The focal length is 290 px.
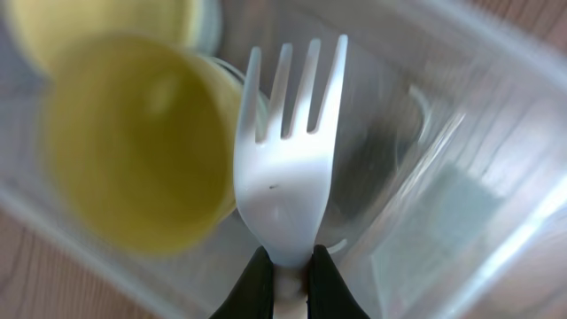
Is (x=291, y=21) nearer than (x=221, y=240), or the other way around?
(x=291, y=21)

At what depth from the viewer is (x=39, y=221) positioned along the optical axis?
0.29 meters

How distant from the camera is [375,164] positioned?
0.682 feet

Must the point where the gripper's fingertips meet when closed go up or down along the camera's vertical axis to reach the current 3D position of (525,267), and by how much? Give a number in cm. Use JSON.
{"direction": "down", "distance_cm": 4.2}

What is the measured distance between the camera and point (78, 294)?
306mm

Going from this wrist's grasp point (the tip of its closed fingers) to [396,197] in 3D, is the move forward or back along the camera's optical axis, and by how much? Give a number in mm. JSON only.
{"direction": "forward", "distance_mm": 114}

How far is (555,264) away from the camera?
0.20m

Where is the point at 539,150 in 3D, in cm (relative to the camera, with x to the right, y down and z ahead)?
(16.3, -0.6, 18.3)

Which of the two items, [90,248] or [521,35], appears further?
[90,248]

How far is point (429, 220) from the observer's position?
0.21 metres

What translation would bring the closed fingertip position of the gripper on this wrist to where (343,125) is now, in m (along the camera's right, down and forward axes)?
(0.042, -0.059, 0.111)

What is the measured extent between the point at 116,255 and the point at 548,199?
0.36 m

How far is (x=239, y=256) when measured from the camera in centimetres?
25.0

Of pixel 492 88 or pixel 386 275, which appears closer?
pixel 492 88

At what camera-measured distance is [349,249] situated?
22.6 centimetres

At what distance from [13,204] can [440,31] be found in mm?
420

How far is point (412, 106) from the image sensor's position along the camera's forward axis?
194 millimetres

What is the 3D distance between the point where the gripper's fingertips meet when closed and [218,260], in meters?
0.18

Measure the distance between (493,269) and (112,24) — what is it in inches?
12.51

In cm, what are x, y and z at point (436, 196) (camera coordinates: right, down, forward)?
(10.7, 2.6, 20.3)

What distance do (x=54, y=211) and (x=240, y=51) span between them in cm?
25.1

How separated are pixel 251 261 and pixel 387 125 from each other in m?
0.15

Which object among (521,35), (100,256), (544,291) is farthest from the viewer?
(100,256)

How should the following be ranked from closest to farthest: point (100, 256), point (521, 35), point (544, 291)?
point (521, 35) → point (544, 291) → point (100, 256)

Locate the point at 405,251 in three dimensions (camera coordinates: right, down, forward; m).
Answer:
(0.091, 0.069, 0.217)

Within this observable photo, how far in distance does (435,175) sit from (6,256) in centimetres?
44.2

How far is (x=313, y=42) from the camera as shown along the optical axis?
7.83 inches
